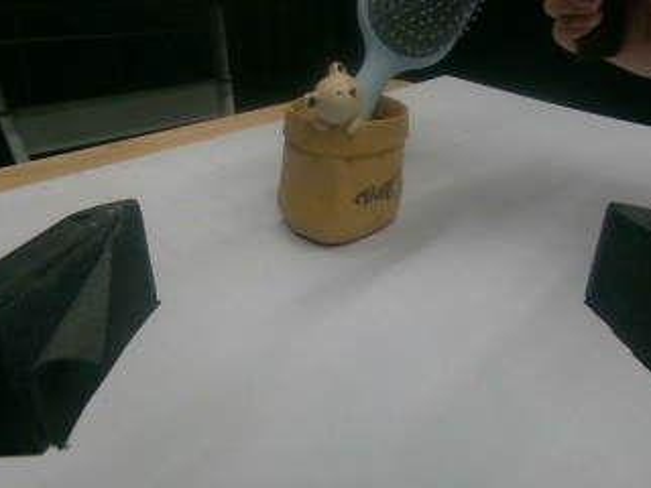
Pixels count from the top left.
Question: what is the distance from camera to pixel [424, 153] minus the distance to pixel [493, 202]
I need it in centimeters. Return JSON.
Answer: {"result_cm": 7.7}

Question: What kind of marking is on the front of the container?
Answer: Dark, cursive-style lettering

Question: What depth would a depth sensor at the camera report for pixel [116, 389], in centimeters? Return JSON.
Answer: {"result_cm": 19.0}

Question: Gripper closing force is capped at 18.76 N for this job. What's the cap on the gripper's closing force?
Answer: 18.76 N

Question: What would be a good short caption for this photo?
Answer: Hairbrush in a bear-decorated pot

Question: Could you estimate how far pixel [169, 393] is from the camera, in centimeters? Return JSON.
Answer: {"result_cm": 18.8}

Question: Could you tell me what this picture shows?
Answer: A blue hairbrush stands in a yellowish-brown pot decorated with a small bear figure, on a white surface between two dark gripper jaws, with part of a hand at the upper right.

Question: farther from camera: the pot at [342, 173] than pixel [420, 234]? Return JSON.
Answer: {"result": false}

